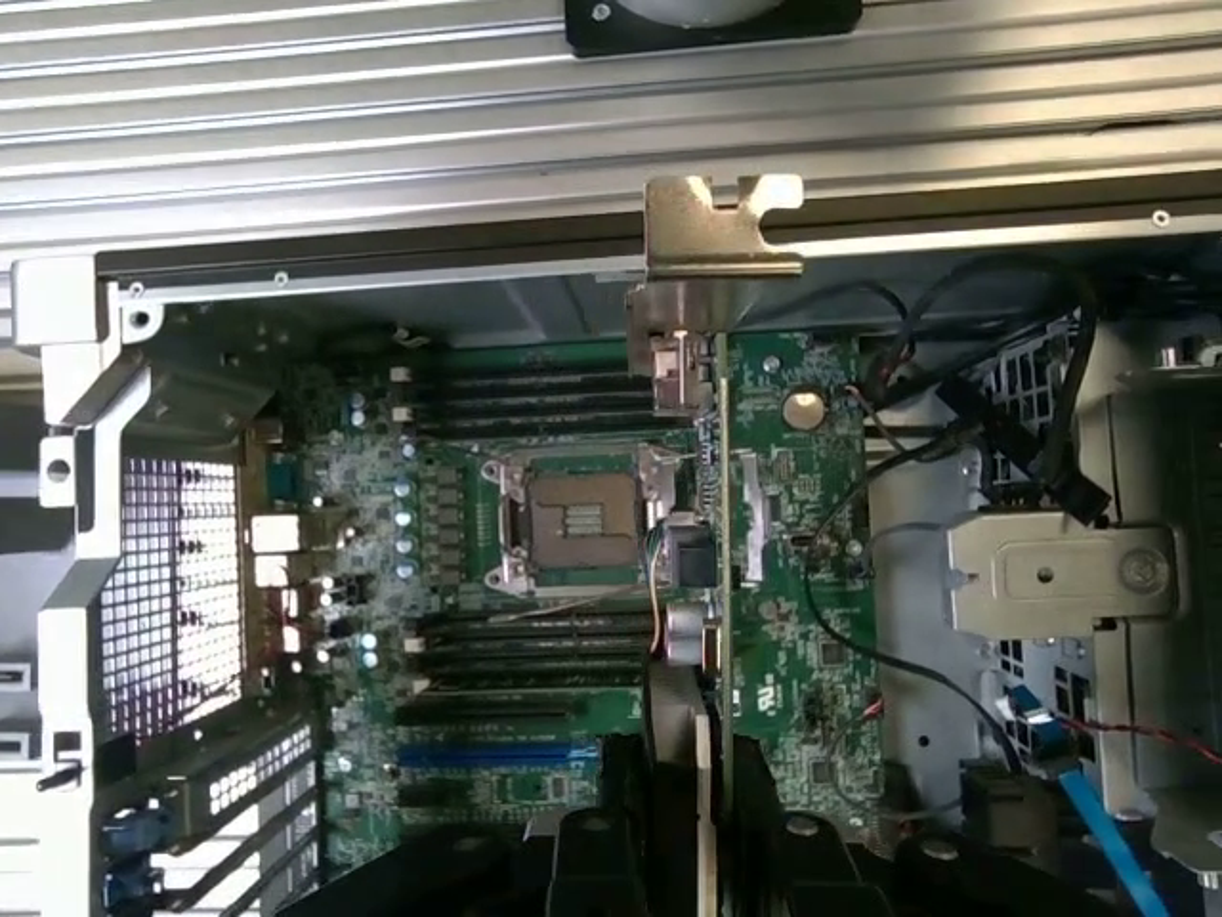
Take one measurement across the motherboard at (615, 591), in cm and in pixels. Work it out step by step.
Actual size ≈ 28.5 cm
Edge pixels: (303, 614), (865, 574)
Apparent size = √((865 - 303)² + (614 - 574)²) = 563 px
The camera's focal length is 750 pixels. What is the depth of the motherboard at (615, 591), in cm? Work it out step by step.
Depth = focal length × actual size / apparent size = 750 × 28.5 / 563 = 38.0 cm
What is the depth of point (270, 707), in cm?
36.7
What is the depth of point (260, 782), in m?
0.33
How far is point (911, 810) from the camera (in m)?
0.37
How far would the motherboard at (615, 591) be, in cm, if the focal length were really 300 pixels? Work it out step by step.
Depth = focal length × actual size / apparent size = 300 × 28.5 / 563 = 15.2 cm
